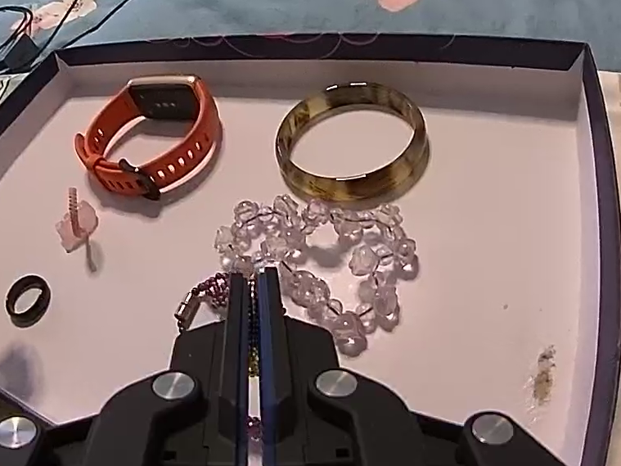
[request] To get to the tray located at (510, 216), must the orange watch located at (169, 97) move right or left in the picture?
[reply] Right.
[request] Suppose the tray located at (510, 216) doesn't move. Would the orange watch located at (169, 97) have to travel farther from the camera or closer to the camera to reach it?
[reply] Closer.
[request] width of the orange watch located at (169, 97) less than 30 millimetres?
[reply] No.
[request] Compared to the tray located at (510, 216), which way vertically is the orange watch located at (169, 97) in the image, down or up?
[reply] Up.
